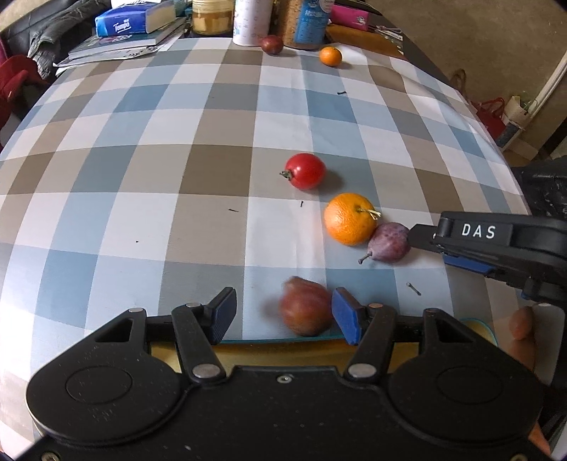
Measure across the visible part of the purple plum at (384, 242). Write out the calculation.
Physical span ≈ 3.2 cm
Edges: (384, 222), (384, 262)
Span in pixels = 262 − 222 = 40 px
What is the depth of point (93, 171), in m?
0.216
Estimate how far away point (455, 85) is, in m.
1.420
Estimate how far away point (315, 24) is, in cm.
35.2
